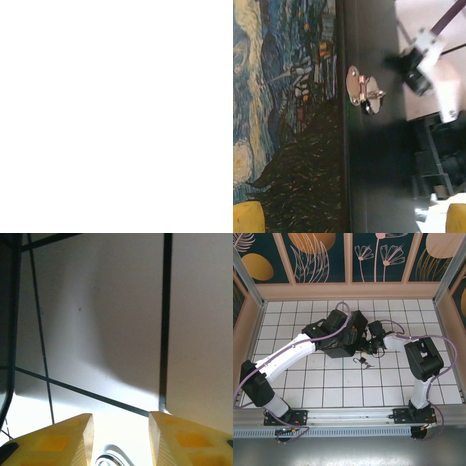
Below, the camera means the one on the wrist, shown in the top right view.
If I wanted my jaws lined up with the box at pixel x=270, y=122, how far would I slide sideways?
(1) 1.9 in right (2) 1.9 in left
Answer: (2)
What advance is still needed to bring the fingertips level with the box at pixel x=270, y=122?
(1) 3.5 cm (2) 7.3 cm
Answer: (2)
